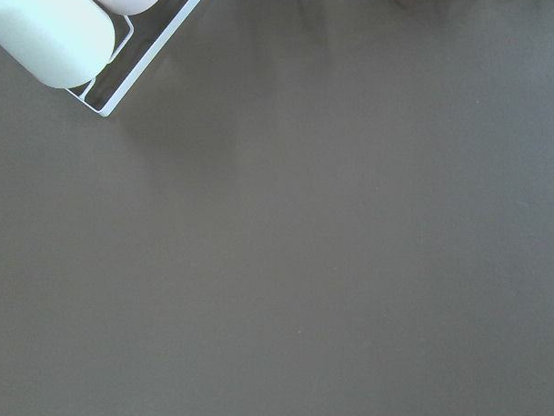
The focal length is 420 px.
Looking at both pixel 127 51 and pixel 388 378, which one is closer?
pixel 388 378

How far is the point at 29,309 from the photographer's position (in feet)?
1.288

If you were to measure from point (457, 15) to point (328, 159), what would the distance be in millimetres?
184

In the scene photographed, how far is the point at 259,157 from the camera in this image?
0.398 metres

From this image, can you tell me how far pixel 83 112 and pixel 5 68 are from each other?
0.311ft

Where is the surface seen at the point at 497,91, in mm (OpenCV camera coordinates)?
(203, -108, 394)

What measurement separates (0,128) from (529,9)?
522 mm

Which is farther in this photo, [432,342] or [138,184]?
[138,184]

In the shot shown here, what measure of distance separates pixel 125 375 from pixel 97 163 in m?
0.199

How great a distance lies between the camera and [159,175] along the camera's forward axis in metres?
0.401

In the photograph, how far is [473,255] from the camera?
0.380 metres

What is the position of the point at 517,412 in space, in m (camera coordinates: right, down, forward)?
(0.207, 0.177, 0.364)

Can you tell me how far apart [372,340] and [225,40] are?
0.313 m

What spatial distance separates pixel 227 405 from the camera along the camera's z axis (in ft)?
1.232

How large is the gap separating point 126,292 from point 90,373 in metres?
0.080

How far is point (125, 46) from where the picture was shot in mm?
412

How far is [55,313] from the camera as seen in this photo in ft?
1.283

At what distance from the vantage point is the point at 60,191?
0.403m

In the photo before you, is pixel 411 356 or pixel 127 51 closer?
pixel 411 356

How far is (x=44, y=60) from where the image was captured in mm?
301

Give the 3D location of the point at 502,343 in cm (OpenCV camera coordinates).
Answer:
(19.7, 11.9, 37.1)
